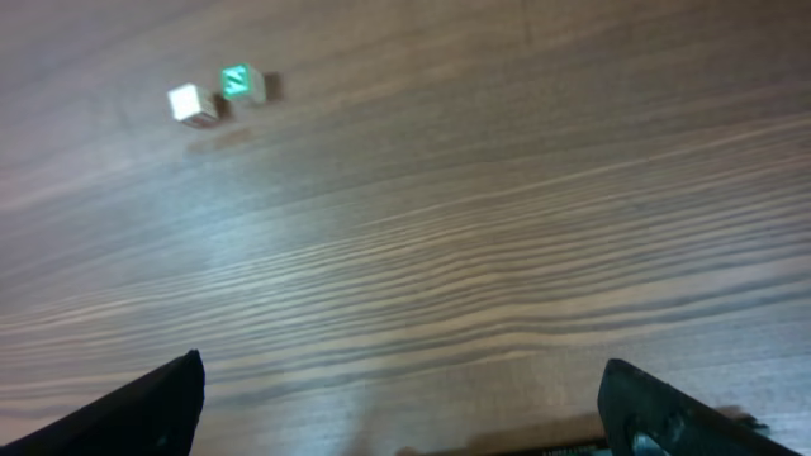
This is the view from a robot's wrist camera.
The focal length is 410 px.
Figure out the distance from the fingertips to the plain whitish cube at (190,96). Report lengths in cm. Leave out the unit. Answer: 41.0
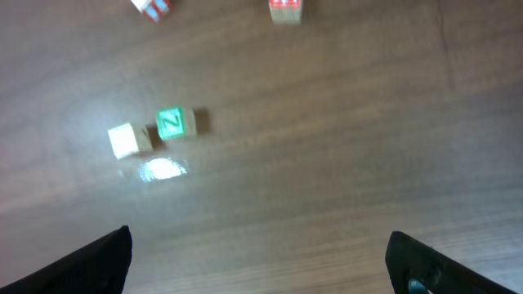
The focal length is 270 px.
Figure out the distance from the fingertips to the stray cube at (129,138). Report lengths in cm. Leave out the unit. Answer: 23.8
